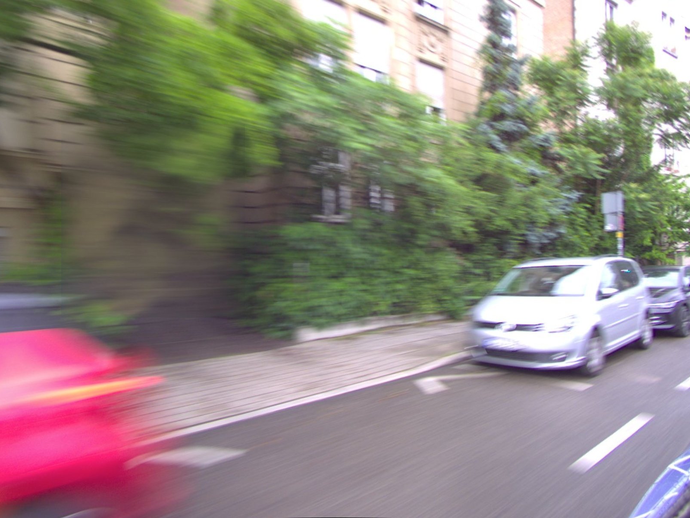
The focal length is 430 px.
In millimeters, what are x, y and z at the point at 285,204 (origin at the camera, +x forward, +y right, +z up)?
(8808, -1237, 1078)

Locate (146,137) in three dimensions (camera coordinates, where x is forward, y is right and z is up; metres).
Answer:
(5.72, -2.69, 1.57)

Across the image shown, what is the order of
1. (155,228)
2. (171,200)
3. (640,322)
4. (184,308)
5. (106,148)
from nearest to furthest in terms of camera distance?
(106,148)
(640,322)
(184,308)
(171,200)
(155,228)

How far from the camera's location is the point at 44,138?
732 centimetres

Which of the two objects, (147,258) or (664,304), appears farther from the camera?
(147,258)

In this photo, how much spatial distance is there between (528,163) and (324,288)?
7783 millimetres

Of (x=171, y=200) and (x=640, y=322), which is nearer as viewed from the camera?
(x=640, y=322)

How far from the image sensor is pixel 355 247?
824 cm

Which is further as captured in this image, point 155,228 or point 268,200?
point 155,228

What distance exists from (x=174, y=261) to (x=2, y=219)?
25.9ft

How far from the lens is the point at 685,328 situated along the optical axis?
8784 millimetres

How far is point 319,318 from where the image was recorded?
312 inches

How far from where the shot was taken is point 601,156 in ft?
51.5

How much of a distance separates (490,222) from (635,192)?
6268 mm

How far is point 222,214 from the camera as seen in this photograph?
11.4m

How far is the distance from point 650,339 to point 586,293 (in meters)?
2.52

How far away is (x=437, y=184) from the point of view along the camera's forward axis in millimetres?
7804

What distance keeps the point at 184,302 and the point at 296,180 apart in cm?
564

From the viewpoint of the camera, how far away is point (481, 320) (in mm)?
6468

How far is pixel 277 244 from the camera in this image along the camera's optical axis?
8860mm

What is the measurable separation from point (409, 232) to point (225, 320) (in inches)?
184

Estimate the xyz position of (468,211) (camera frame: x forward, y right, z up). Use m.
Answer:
(11.70, 3.35, 1.24)

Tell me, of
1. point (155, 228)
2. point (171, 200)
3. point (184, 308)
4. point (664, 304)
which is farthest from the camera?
point (155, 228)
